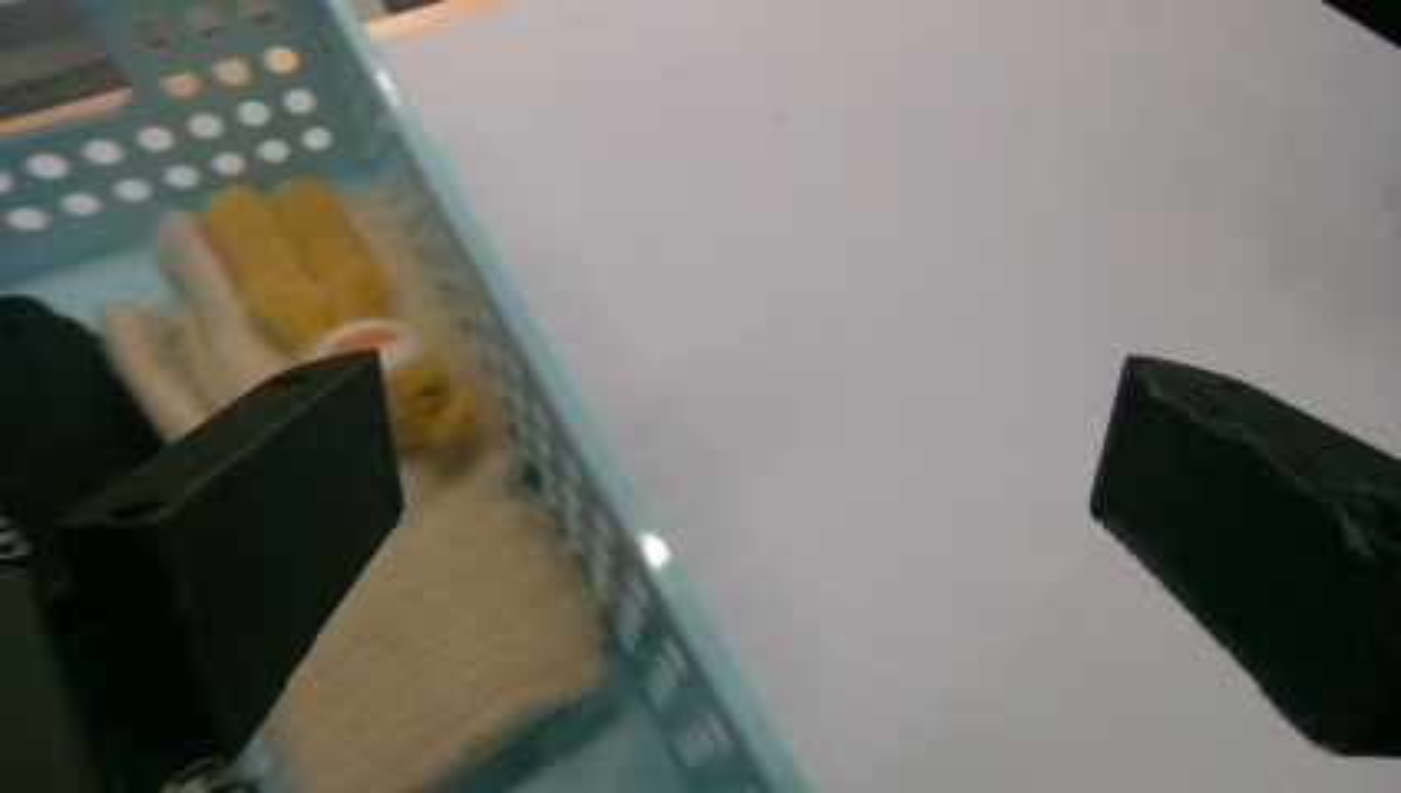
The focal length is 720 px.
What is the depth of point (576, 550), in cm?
18.0
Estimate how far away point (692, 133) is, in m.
0.309
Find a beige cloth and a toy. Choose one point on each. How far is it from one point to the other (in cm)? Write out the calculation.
Beige cloth: at (460, 645), depth ≈ 15.8 cm
Toy: at (285, 239), depth ≈ 21.8 cm
Difference in the image plane ≈ 12.7 cm
Depth difference = 21.8 - 15.8 = 6.0 cm
Total distance = √(difference in the image plane² + depth difference²) = √(12.7² + 6.0²) = 14.0 cm
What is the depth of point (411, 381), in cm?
16.9
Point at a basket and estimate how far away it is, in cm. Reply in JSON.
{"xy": [259, 104], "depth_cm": 23.8}
